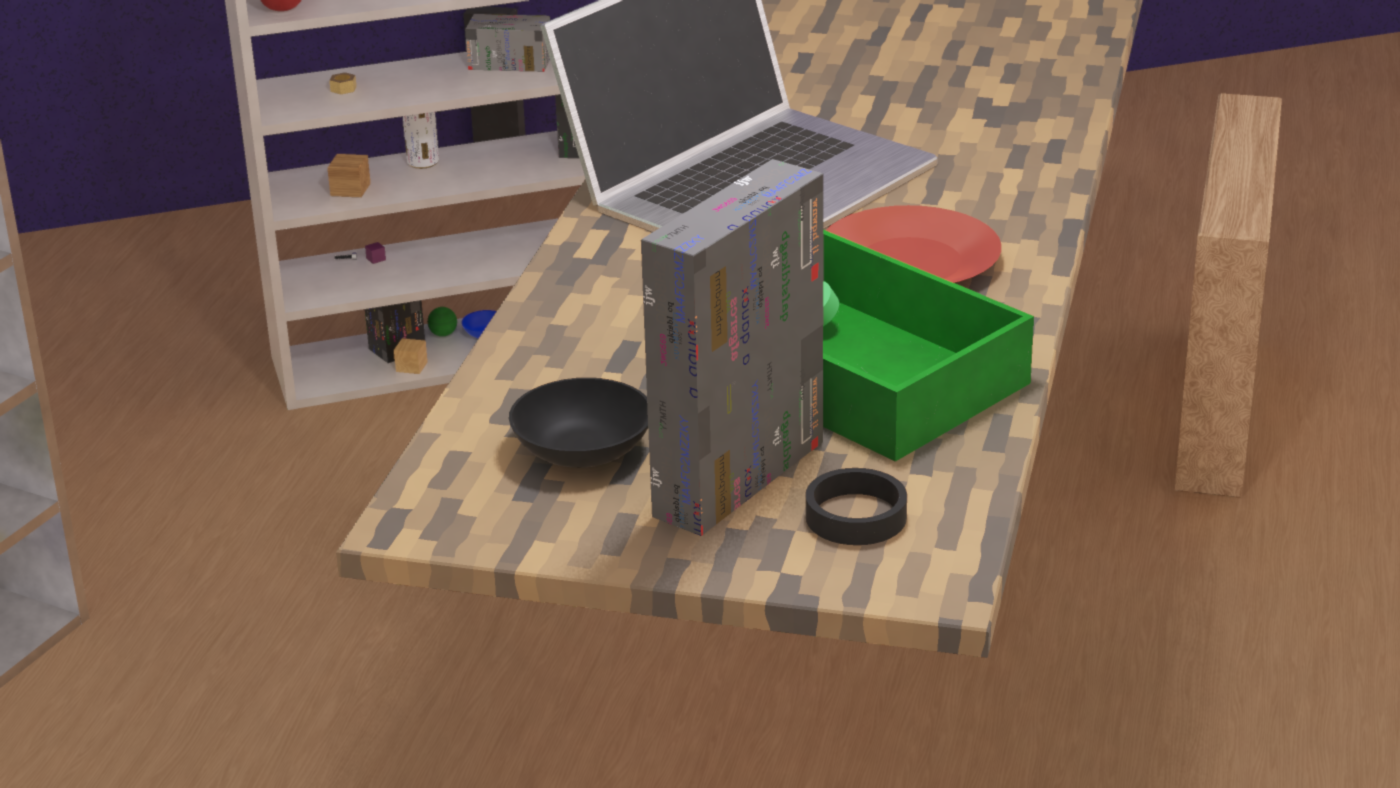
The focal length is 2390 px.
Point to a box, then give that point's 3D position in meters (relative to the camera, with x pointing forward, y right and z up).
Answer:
(734,343), at (2.074, 0.030, 0.044)

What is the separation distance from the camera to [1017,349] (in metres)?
2.304

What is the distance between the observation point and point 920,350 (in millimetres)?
2398

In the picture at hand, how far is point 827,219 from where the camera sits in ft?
8.676

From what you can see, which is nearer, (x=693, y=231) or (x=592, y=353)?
(x=693, y=231)

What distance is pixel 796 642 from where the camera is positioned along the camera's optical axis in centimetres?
339.6

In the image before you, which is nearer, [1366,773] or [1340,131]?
[1366,773]

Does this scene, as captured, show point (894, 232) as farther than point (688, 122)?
No

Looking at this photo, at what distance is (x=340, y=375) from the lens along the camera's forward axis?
406.1 centimetres

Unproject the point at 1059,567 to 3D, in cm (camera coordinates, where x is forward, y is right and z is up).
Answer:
(354.3, 53.4, -25.7)

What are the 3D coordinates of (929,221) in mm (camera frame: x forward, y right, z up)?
(2626, 252, 190)

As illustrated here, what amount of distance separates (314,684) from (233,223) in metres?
1.521

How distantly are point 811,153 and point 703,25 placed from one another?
0.648 ft

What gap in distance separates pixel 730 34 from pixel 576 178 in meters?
1.140

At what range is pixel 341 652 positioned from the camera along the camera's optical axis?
340.1 cm

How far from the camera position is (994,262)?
2.518 meters

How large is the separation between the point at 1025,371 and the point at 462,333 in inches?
78.48

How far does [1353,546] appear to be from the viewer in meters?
3.572

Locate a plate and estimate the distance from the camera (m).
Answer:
(925, 238), 2.612 m
